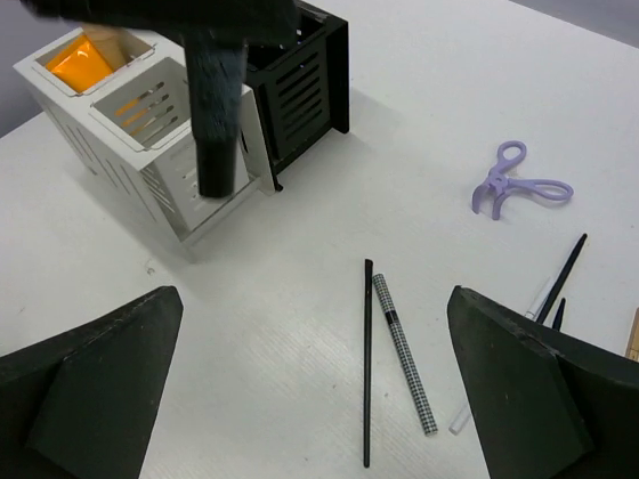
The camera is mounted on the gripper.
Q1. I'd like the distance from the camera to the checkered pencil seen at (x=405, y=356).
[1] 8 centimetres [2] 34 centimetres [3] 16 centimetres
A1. [2]

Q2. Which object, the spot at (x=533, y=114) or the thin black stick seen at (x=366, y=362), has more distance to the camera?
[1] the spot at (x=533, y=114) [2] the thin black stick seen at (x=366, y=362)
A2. [1]

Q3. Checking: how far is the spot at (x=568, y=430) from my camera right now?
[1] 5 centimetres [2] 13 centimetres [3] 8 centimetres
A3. [3]

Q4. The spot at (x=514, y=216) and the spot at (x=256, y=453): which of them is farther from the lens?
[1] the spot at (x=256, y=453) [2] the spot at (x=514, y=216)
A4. [2]

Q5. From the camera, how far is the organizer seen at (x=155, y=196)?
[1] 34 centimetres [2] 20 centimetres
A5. [1]

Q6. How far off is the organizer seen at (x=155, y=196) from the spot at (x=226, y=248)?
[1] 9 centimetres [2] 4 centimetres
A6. [1]

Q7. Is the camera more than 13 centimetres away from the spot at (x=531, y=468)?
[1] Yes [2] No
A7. [2]

